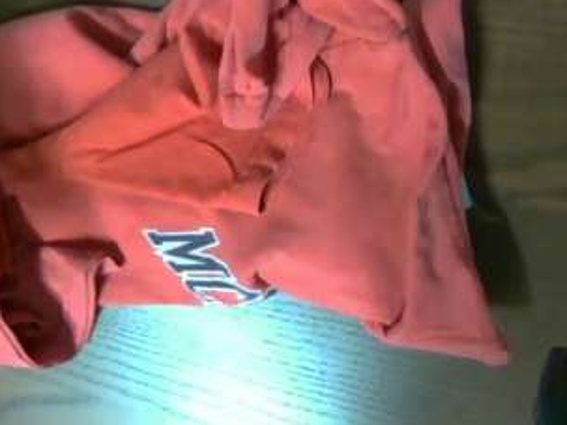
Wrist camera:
(1) Please report the distance between the lens and pixel (554, 64). In cm, please. Roughly is fine. Reply in plain English.
Solution: Estimated at 31 centimetres.
(2) Which one is more distant from the lens: pixel (515, 397) or pixel (227, 98)? Reply in plain English.
Solution: My answer is pixel (515, 397).
(3) farther from camera: pixel (79, 287) than pixel (317, 47)?
Solution: yes
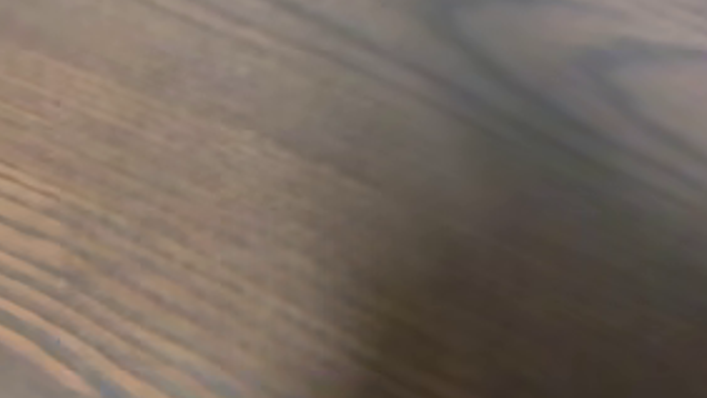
(4) Please report the distance between the lens and pixel (89, 6). In cm, please. Roughly is fine. Reply in plain English.
Solution: Estimated at 42 centimetres.
(5) Which one is more distant from the lens: pixel (419, 6) or pixel (219, 261)? Reply in plain English.
Solution: My answer is pixel (419, 6).
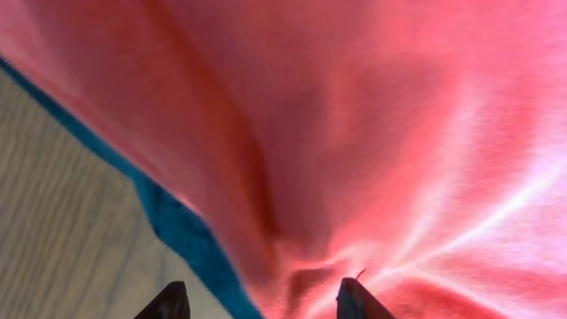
(6) Please report the distance between the lens and pixel (41, 109). In cm, please. Roughly is fine. Reply in plain English.
Solution: Estimated at 17 centimetres.
